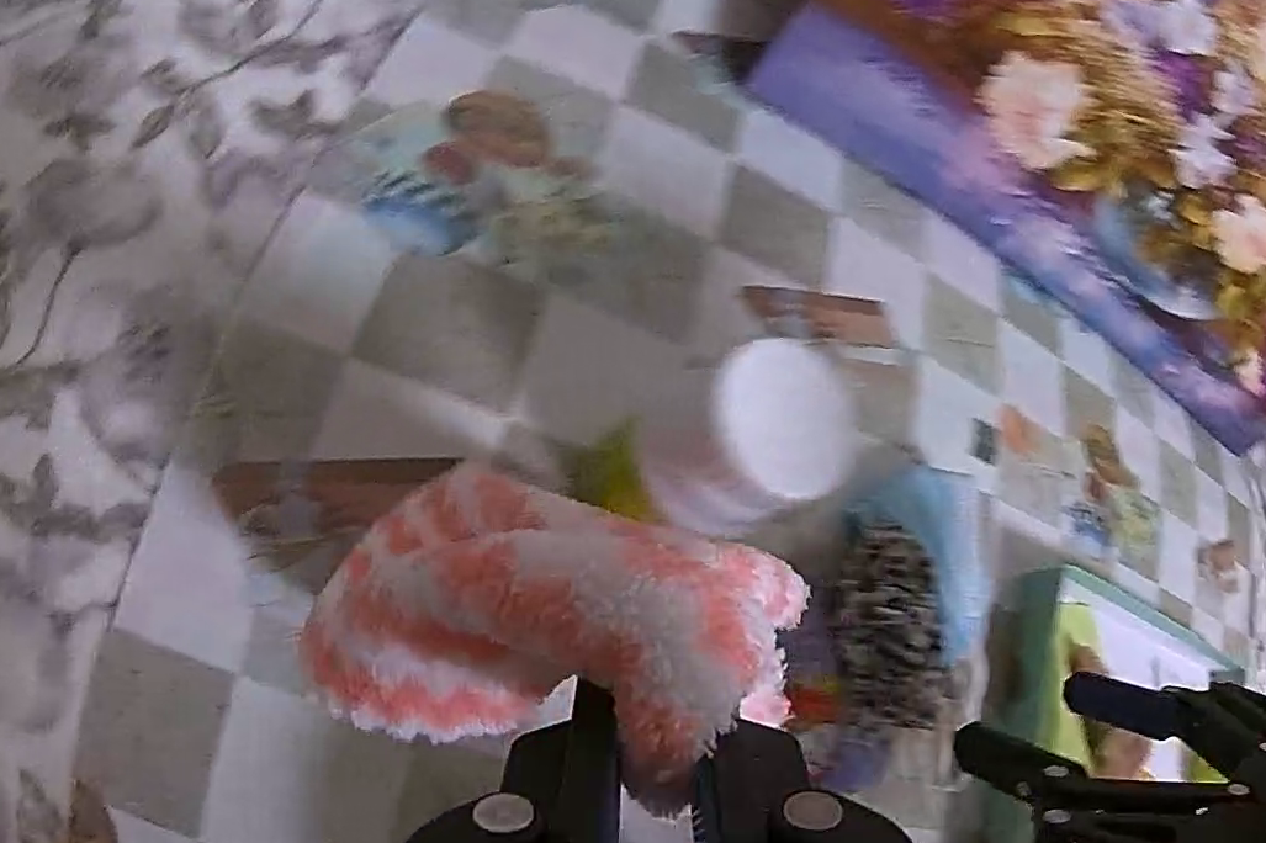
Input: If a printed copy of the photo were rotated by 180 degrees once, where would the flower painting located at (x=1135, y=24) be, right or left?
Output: left
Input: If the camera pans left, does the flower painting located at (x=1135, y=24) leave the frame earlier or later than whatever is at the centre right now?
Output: earlier
